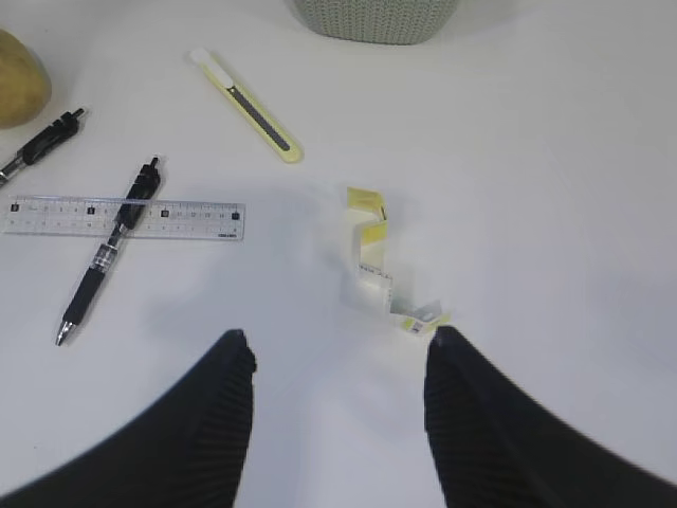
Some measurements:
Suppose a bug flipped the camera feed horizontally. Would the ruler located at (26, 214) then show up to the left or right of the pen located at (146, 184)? right
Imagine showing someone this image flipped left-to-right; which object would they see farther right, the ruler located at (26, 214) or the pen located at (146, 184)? the ruler
